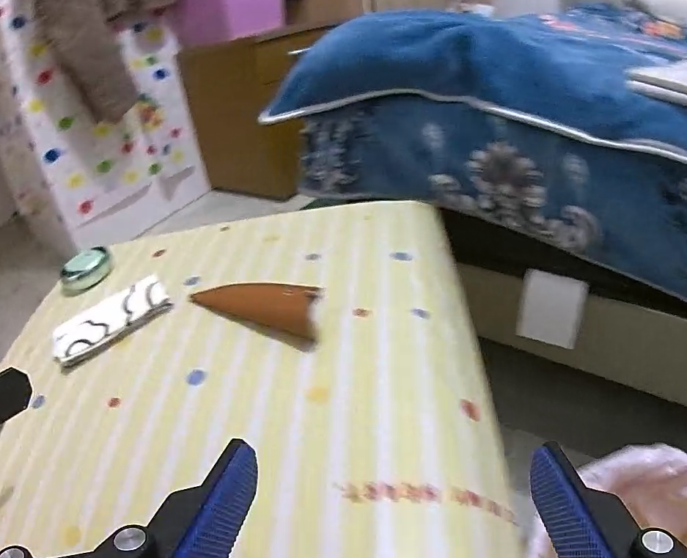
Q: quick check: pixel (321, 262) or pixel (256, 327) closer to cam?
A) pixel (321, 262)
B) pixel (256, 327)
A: B
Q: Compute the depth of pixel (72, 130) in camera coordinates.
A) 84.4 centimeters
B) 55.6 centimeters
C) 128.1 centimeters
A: C
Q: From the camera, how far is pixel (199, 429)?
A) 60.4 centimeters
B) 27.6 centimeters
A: B
